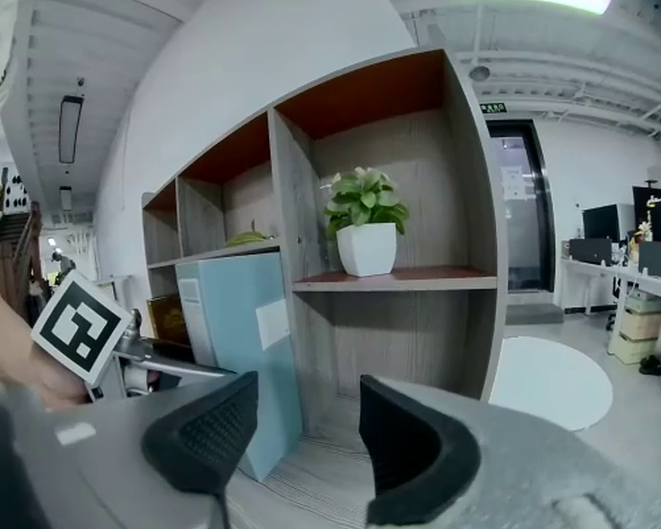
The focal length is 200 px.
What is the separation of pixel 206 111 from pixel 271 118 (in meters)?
0.531

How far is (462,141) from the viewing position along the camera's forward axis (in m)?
0.226

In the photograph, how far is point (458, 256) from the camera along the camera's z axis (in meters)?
0.294

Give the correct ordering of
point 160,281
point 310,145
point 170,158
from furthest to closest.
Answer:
point 170,158
point 160,281
point 310,145

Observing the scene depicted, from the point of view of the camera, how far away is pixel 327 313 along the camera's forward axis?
37.1cm

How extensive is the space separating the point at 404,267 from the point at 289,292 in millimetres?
196

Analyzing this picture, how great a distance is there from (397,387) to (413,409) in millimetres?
22

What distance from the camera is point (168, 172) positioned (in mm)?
657

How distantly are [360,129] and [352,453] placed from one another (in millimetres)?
554

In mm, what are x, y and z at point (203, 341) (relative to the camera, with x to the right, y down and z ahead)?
(-131, 79, 173)

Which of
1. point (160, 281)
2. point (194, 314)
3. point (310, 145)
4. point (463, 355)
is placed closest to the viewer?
point (194, 314)

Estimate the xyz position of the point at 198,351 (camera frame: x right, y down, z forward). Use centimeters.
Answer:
(-14.6, 9.7, 18.1)

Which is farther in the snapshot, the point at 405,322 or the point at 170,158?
the point at 170,158

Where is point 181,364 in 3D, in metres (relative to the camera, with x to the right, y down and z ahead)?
(-0.130, 0.088, 0.134)

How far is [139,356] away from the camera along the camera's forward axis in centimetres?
10.8

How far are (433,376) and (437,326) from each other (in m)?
0.101

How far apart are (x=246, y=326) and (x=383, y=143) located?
1.187 ft

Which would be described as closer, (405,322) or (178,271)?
(178,271)

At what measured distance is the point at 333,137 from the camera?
1.172 ft

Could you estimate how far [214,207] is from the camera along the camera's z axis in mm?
477

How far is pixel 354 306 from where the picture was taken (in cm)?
37.8

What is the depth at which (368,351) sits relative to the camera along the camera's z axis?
0.372 m
